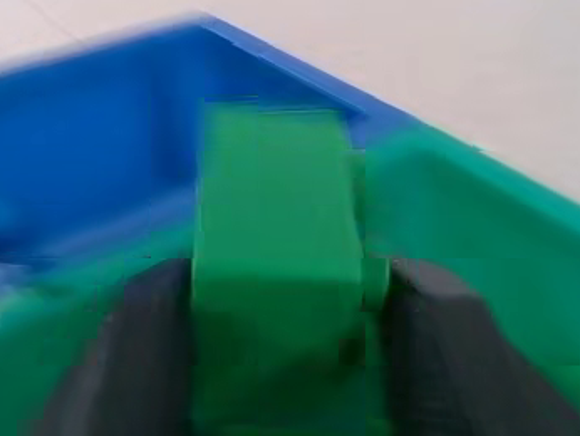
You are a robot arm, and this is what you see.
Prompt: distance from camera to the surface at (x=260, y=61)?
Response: The surface at (x=260, y=61) sits about 0.282 m away.

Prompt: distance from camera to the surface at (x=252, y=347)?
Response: The surface at (x=252, y=347) sits about 0.087 m away.

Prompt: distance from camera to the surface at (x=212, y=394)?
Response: The surface at (x=212, y=394) sits about 0.091 m away.

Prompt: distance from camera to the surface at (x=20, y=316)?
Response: The surface at (x=20, y=316) sits about 0.142 m away.

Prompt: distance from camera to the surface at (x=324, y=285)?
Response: The surface at (x=324, y=285) sits about 0.083 m away.

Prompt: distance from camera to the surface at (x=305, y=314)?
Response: The surface at (x=305, y=314) sits about 0.085 m away.

